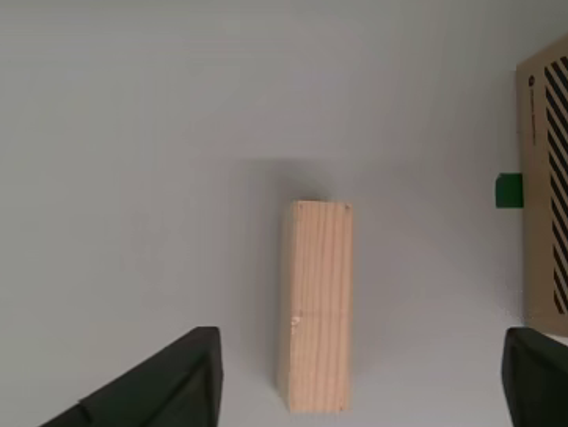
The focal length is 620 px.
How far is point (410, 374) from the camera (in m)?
0.433
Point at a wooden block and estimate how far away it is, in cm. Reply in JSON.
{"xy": [316, 297], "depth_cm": 36.3}
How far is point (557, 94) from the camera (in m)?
0.400
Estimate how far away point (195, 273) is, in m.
0.415
